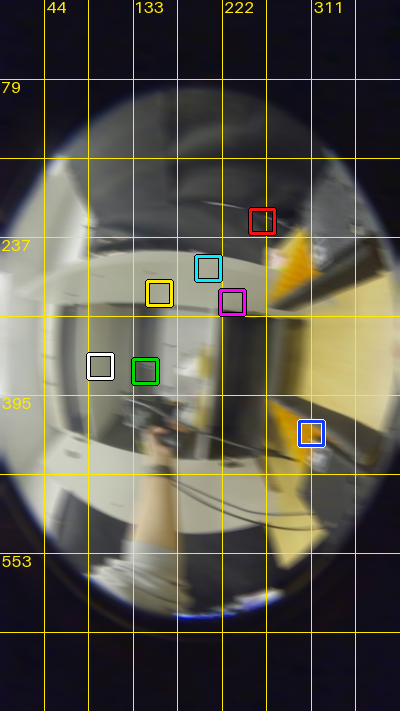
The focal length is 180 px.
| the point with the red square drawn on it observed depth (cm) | 89.1 |
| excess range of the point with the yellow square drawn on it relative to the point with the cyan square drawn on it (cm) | 13.9 |
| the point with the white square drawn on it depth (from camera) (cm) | 56.8 |
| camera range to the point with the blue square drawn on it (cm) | 8.0 |
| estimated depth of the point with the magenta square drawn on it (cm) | 36.5 |
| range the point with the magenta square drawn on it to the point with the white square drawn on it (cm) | 57.8 |
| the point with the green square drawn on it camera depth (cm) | 72.6 |
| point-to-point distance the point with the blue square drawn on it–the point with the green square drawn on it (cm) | 74.1 |
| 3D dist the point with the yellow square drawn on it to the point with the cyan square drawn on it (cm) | 17.9 |
